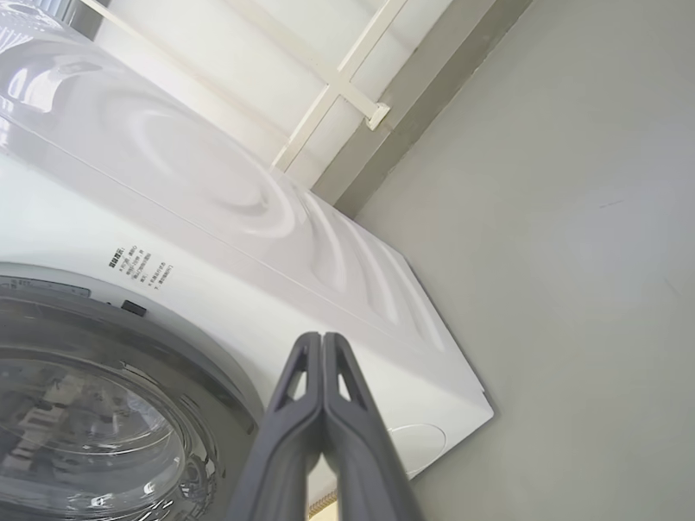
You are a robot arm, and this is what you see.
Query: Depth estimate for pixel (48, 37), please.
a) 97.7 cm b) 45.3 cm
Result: b)
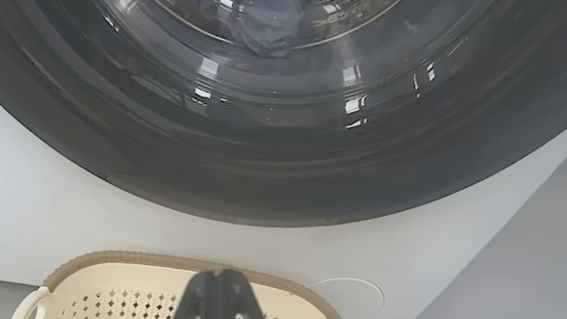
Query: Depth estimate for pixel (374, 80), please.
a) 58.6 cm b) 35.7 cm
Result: b)
